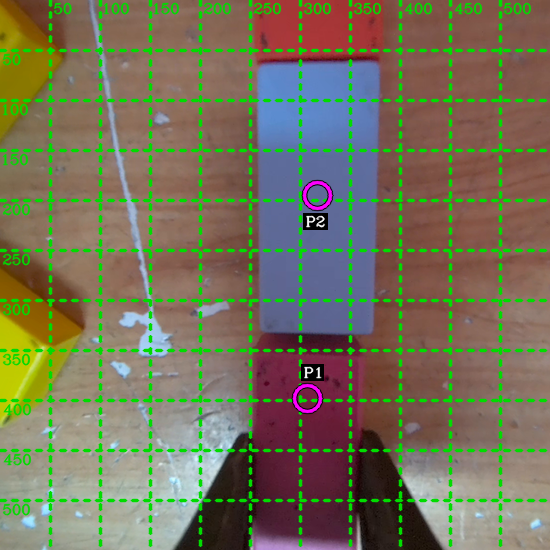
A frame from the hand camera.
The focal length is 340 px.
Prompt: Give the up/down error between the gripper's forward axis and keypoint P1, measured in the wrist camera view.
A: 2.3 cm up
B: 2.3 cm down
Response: A

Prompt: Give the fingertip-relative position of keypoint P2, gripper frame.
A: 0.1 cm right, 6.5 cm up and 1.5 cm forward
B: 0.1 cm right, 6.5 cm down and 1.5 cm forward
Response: A

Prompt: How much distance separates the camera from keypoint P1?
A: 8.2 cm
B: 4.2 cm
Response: A

